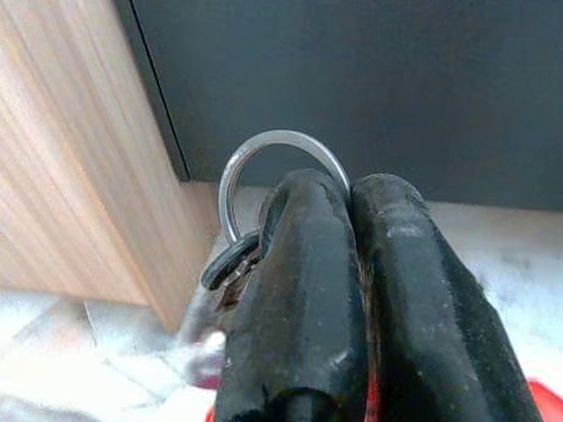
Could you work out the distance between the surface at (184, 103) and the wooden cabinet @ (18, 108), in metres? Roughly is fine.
The segment joining the surface at (184, 103) and the wooden cabinet @ (18, 108) has a length of 0.22 metres.
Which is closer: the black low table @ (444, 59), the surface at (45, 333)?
Between the black low table @ (444, 59) and the surface at (45, 333), the one closer to the camera is the black low table @ (444, 59).
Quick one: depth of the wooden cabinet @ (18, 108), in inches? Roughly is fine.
Along the camera's viewing axis, the wooden cabinet @ (18, 108) is 21 inches out.
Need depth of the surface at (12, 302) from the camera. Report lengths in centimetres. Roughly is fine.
The camera sees the surface at (12, 302) at a depth of 98 centimetres.
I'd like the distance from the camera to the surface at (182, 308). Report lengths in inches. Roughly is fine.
In this image, the depth of the surface at (182, 308) is roughly 35 inches.
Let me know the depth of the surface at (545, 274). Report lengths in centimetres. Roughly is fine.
The estimated depth of the surface at (545, 274) from the camera is 88 centimetres.
